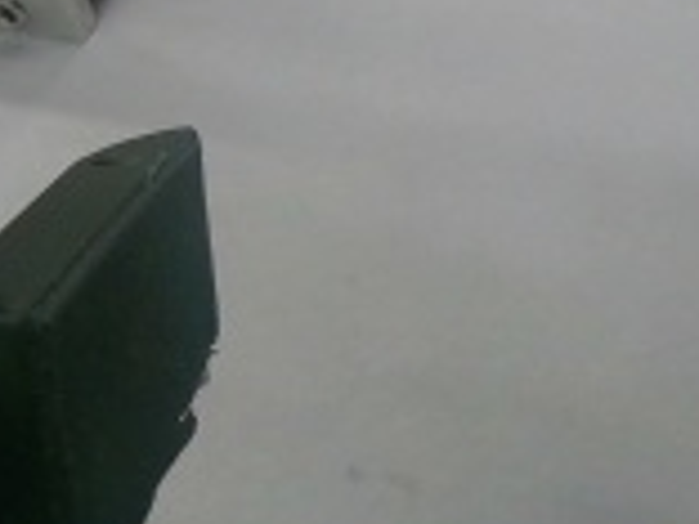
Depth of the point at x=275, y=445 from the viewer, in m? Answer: 0.150 meters.
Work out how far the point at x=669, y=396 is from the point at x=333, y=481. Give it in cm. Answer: 5.3 centimeters.
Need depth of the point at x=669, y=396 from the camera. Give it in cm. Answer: 14.7 centimeters.
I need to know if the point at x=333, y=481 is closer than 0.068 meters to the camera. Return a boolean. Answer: False
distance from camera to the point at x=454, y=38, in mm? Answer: 194 millimeters.
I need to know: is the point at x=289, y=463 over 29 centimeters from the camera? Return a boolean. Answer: False
